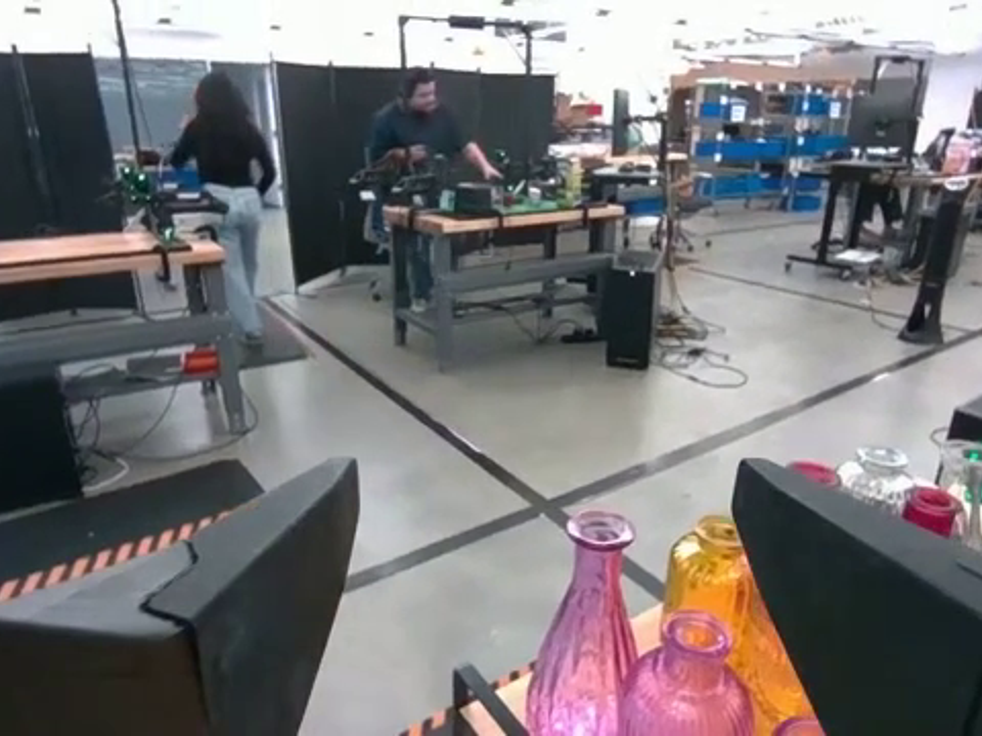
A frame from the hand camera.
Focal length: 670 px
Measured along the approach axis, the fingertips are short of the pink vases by 7.0in.
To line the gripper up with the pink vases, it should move 1.5in to the right and 7.4in down.
